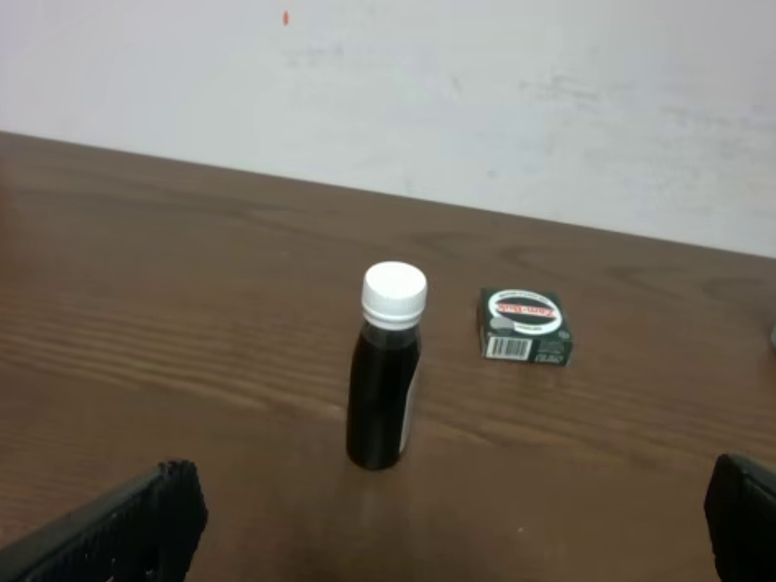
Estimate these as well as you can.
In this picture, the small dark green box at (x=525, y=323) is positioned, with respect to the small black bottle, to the right.
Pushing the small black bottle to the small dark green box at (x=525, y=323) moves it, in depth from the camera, farther
